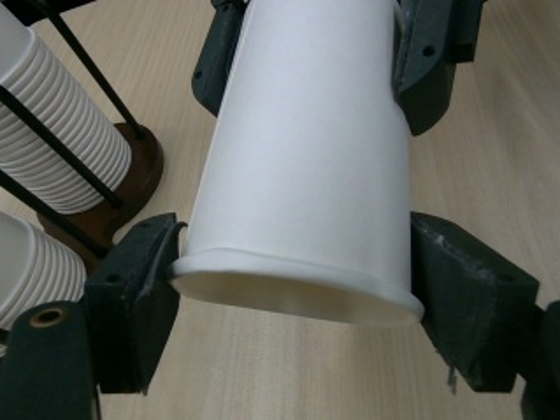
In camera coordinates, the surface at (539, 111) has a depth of 8.7 in.
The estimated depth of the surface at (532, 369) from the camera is 2.5 in.
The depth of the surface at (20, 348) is 2.1 in.
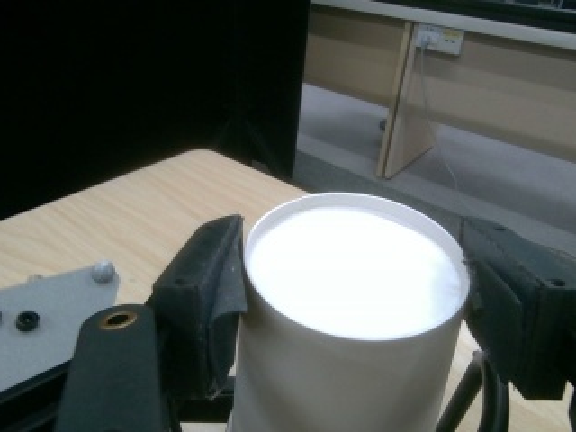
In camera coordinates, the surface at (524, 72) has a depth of 50.2 in.
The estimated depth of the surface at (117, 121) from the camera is 41.7 in.
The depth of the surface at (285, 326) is 3.1 in.
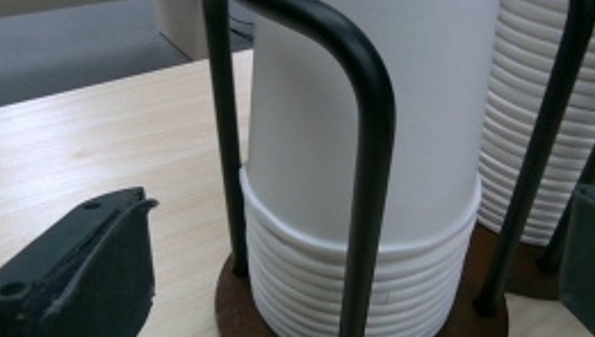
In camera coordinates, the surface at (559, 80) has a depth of 4.9 in.
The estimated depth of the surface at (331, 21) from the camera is 3.4 in.
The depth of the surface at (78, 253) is 2.8 in.
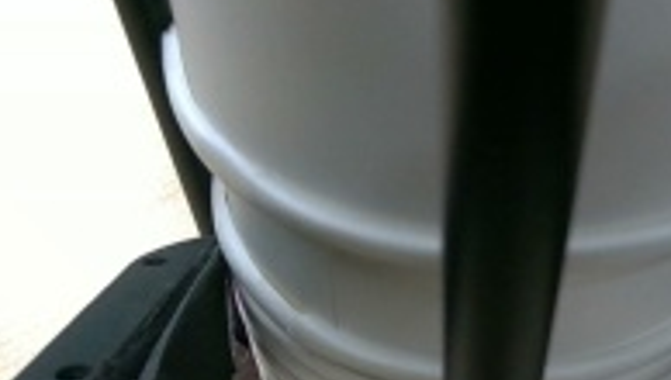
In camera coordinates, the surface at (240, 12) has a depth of 2.1 in.
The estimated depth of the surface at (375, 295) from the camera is 2.4 in.
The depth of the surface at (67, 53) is 9.0 in.
